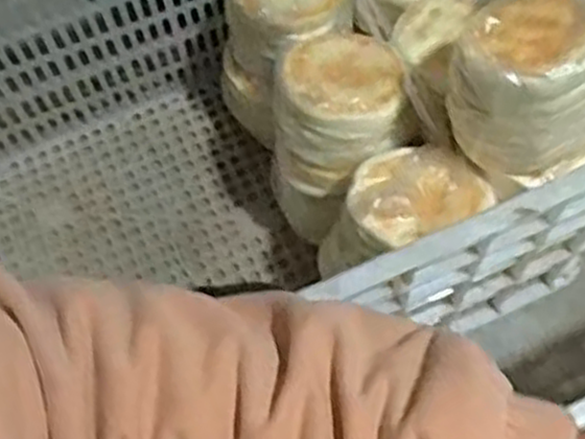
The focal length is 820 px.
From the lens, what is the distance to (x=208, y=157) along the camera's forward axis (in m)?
0.930

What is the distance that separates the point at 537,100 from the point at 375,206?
14.6 cm

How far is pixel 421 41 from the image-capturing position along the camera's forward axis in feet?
2.381

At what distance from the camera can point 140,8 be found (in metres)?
0.806

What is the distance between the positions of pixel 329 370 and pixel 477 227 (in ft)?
0.848

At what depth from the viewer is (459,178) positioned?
25.95 inches

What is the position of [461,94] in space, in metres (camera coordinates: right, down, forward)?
(0.128, -0.095, 0.614)

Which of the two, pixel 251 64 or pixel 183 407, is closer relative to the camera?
pixel 183 407

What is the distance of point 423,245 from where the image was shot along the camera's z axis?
537 mm

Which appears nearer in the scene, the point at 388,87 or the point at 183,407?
the point at 183,407

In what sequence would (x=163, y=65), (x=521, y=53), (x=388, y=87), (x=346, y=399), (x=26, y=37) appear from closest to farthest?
(x=346, y=399)
(x=521, y=53)
(x=388, y=87)
(x=26, y=37)
(x=163, y=65)

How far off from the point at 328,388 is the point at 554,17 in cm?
39.5

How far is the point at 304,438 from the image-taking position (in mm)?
308

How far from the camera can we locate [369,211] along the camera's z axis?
0.641 metres

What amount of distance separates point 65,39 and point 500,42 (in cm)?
44.7

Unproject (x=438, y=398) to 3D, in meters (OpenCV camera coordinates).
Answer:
(0.052, 0.064, 0.298)

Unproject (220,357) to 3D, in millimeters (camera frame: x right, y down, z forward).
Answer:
(-28, 54, 327)

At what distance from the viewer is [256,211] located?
89.7cm

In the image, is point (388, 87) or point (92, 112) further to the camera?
point (92, 112)

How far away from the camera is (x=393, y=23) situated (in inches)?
30.18

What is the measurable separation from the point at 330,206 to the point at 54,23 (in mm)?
324

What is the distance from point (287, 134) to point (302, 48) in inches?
3.12

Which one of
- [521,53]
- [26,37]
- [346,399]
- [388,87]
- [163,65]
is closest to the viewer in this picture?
[346,399]
